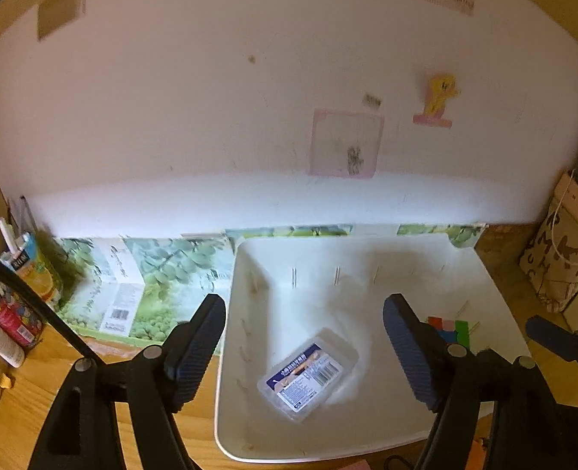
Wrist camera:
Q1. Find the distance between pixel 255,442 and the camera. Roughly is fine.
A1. The camera is 0.20 m from pixel 255,442.

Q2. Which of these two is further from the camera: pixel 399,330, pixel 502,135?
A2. My answer is pixel 502,135.

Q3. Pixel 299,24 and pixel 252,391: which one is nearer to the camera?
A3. Pixel 299,24 sits closer.

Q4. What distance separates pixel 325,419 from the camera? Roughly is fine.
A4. Estimated at 0.22 m.

